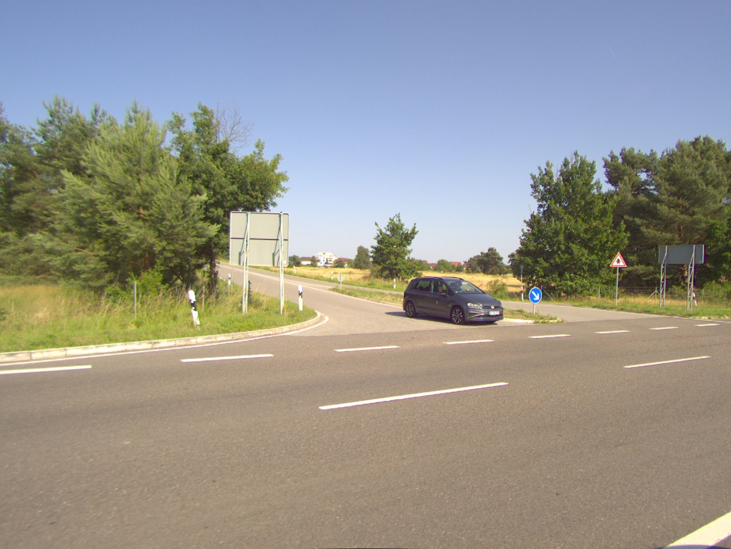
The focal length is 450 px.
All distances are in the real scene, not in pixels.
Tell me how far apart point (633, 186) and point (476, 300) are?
143 ft

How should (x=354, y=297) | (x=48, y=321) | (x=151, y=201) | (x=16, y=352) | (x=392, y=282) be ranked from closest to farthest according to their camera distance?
(x=16, y=352) < (x=48, y=321) < (x=151, y=201) < (x=354, y=297) < (x=392, y=282)

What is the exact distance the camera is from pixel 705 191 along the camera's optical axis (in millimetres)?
38250

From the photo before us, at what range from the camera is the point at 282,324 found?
12966mm

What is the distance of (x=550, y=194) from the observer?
120 ft

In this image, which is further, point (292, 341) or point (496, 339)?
point (496, 339)

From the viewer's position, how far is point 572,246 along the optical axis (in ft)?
111

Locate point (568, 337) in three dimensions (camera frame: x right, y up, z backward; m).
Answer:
(5.33, -1.59, -11.76)

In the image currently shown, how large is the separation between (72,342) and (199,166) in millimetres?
11523

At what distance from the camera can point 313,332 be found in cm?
1222

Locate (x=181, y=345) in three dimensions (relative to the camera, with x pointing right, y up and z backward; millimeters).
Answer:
(-3853, -1423, -9453)

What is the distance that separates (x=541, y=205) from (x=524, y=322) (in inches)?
949

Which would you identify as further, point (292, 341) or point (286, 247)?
point (286, 247)

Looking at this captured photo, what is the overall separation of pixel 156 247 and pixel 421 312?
394 inches

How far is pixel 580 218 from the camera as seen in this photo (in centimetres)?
3428

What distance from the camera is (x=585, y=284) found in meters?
34.9

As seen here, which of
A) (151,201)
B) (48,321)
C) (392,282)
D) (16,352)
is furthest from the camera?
(392,282)

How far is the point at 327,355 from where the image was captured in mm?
8556

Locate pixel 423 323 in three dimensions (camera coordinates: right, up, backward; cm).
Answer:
(187, -153, -1446)

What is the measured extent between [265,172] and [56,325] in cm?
1042

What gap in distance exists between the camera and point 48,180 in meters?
30.6

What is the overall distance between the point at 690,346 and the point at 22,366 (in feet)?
44.2

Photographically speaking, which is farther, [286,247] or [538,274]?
[538,274]
